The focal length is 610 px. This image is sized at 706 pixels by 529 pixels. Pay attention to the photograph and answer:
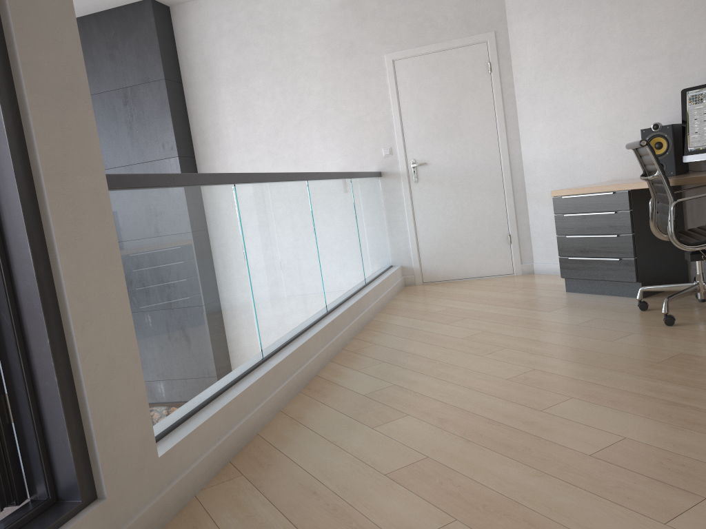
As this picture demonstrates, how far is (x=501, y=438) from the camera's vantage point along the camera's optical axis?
216 cm

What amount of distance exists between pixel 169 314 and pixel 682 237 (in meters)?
2.76

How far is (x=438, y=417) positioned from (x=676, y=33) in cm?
317

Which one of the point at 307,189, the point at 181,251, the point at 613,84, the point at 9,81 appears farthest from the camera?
the point at 613,84

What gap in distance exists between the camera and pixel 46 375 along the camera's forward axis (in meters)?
1.60

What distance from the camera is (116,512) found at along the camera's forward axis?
5.60 ft

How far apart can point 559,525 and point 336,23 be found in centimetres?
499

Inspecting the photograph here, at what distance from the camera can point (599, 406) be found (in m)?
2.32

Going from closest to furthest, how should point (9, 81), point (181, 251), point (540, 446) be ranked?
point (9, 81) < point (540, 446) < point (181, 251)

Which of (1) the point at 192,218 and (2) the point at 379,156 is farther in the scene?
(2) the point at 379,156

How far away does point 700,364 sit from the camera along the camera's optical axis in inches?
102

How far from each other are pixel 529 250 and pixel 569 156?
938mm

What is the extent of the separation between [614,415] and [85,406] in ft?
5.83

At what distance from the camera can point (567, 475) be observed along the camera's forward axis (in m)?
1.84

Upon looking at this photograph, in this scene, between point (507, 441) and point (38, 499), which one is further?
point (507, 441)

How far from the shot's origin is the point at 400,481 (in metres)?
1.95

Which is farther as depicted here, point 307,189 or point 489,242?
point 489,242

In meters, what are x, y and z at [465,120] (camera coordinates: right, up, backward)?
(1.00, 1.28, -5.43)

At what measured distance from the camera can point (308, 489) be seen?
6.53ft

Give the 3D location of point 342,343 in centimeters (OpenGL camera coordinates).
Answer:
(-7, -49, -377)

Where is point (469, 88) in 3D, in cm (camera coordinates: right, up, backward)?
(103, 155, -538)

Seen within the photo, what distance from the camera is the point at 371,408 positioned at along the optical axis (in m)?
2.65

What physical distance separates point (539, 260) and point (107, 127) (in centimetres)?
432
